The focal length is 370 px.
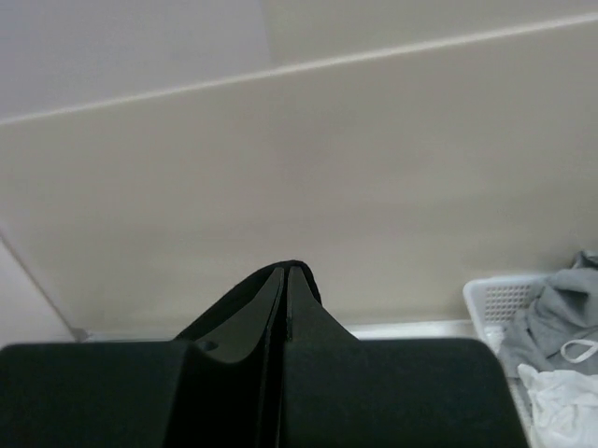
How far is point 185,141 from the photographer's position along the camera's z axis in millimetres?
613

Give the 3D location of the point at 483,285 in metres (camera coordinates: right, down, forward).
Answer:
(0.351, 0.111, 0.701)

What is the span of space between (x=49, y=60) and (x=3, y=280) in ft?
1.727

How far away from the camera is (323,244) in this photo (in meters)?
0.712

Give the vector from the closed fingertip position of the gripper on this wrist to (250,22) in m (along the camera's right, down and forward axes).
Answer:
(-0.063, -0.300, 0.351)

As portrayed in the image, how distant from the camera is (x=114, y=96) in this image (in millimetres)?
585

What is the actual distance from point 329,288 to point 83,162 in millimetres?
531

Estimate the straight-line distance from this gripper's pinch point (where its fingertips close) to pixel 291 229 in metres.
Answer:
0.549

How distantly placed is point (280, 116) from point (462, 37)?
0.274m

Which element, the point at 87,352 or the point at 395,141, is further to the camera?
the point at 395,141

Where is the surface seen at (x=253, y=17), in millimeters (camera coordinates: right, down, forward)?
(-64, -286, 496)

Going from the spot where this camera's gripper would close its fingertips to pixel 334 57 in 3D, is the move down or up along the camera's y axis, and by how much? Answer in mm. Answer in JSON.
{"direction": "up", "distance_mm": 259}

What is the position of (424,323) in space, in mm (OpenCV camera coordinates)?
(264, 205, 781)

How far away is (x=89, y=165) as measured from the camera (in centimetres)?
66.2

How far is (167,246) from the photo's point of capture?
76.0 centimetres

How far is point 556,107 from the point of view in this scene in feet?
1.709

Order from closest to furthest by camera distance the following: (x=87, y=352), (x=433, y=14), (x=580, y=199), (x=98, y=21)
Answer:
(x=87, y=352) < (x=433, y=14) < (x=98, y=21) < (x=580, y=199)

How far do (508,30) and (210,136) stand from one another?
45.2 centimetres

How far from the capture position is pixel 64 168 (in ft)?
2.208

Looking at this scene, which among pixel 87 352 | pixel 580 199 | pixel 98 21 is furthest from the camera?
pixel 580 199

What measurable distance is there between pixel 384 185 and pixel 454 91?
0.177 meters

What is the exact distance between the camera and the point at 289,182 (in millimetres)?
639

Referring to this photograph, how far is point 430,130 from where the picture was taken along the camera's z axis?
56.0cm

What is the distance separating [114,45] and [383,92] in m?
0.404

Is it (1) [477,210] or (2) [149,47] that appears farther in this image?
(1) [477,210]

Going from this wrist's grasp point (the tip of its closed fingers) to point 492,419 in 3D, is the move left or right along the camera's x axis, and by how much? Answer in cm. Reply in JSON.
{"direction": "right", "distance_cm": 2.0}

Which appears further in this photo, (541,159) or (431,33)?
(541,159)
